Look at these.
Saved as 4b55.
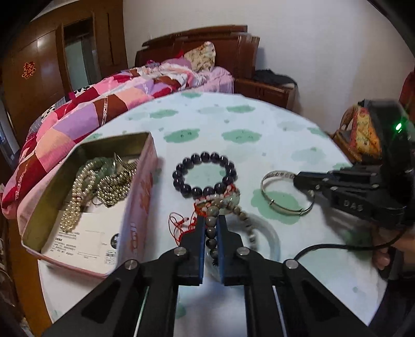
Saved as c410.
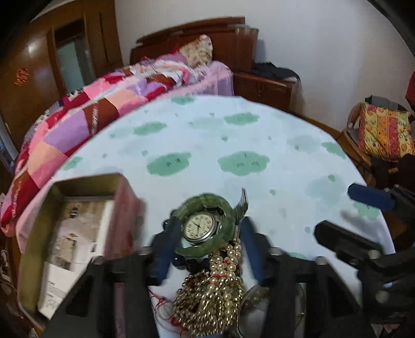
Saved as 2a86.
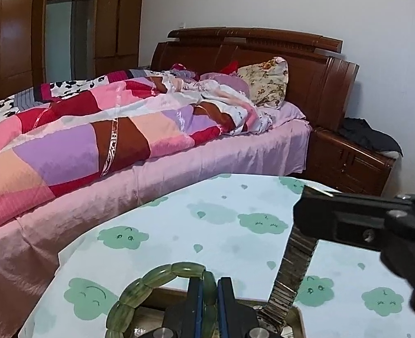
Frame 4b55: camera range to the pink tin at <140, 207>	145 millimetres
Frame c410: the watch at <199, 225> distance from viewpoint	135 millimetres
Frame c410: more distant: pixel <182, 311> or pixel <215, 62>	pixel <215, 62>
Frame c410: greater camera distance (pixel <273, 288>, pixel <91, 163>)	pixel <91, 163>
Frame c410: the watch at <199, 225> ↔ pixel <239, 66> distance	1530 millimetres
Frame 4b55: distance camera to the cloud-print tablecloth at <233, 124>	304 millimetres
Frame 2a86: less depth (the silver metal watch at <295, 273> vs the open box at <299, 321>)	the silver metal watch
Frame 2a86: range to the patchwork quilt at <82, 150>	672 millimetres
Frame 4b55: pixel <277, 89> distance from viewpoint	1111 millimetres
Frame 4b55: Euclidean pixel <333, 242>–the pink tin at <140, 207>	212 millimetres
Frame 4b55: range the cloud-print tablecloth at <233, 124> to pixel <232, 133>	35 millimetres
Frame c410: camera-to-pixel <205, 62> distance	1146 millimetres
